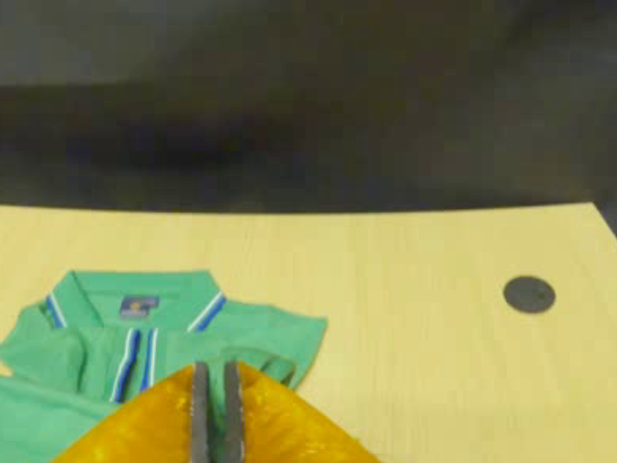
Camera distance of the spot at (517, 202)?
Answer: 57 cm
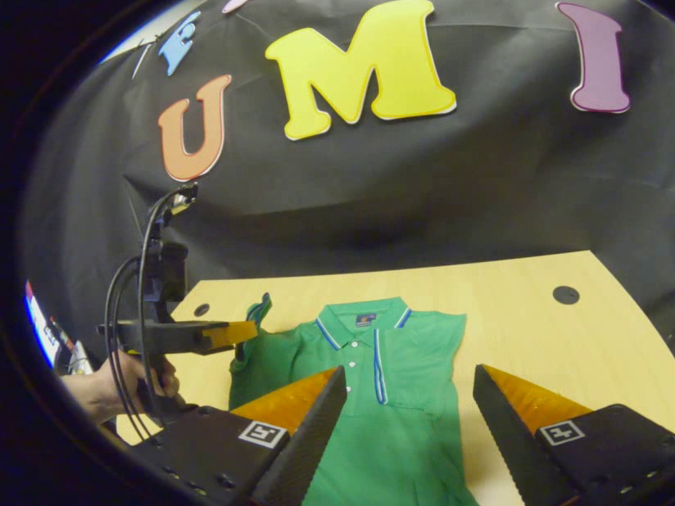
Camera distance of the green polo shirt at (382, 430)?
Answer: 24 cm
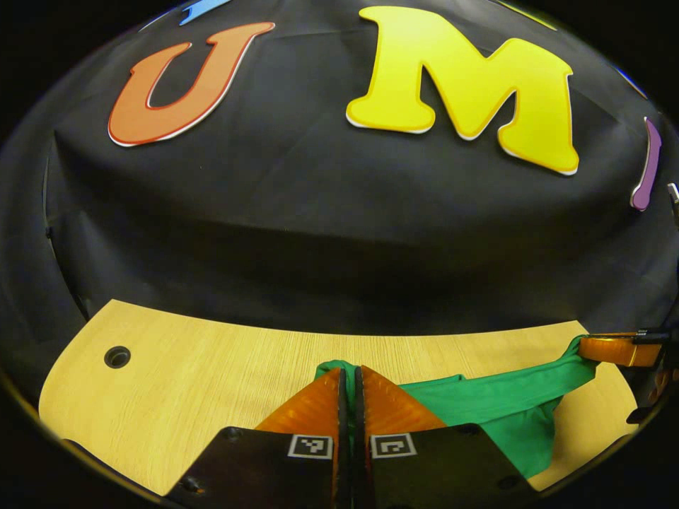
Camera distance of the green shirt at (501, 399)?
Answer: 15 cm
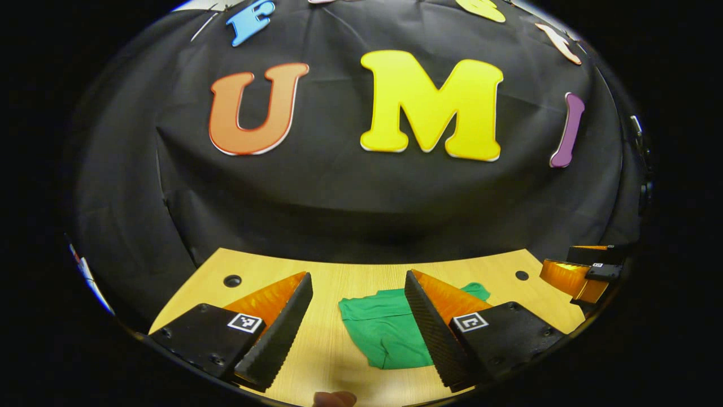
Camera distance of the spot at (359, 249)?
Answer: 43 cm
